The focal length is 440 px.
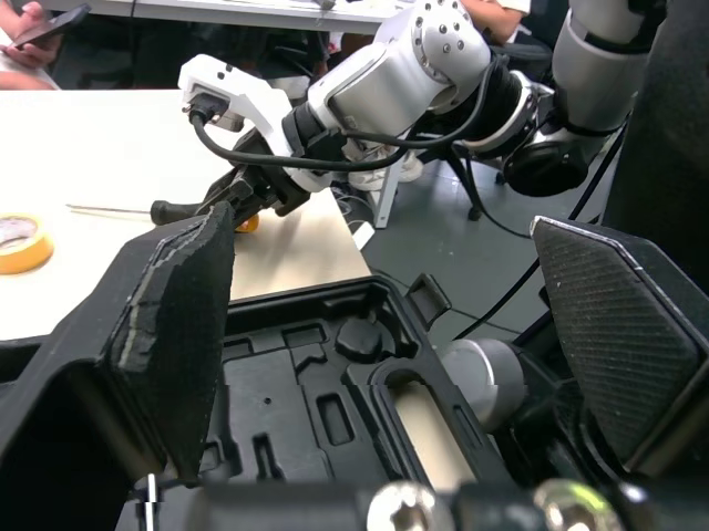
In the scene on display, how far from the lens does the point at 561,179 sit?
1.165 feet

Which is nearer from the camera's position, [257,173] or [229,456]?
[229,456]

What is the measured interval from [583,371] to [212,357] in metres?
0.069

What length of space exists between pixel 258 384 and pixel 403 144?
18.0 centimetres

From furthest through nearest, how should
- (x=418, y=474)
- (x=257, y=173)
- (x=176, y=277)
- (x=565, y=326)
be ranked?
(x=257, y=173) → (x=418, y=474) → (x=565, y=326) → (x=176, y=277)

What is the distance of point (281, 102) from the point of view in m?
0.307

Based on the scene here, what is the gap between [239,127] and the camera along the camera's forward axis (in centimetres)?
32.4

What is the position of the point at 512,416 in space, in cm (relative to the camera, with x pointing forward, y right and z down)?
(39.4, 14.6, 14.0)

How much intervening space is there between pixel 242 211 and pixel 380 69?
142 millimetres

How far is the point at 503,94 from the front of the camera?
32.7 centimetres

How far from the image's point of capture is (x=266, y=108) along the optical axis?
295 mm

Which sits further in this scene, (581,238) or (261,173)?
(261,173)

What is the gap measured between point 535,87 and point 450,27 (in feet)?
0.335

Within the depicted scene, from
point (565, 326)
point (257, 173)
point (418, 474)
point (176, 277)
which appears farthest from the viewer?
point (257, 173)

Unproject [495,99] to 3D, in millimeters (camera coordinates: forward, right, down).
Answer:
(325, 107, -124)

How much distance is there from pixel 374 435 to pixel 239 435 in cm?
7.5

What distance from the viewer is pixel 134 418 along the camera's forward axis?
0.058 meters

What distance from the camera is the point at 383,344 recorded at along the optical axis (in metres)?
0.300

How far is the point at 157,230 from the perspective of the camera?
0.258 feet

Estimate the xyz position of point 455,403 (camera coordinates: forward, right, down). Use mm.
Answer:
(260, 62, 84)

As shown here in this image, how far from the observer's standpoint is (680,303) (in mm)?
62

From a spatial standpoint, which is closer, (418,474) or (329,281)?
(418,474)

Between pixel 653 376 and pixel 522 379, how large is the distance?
372 mm
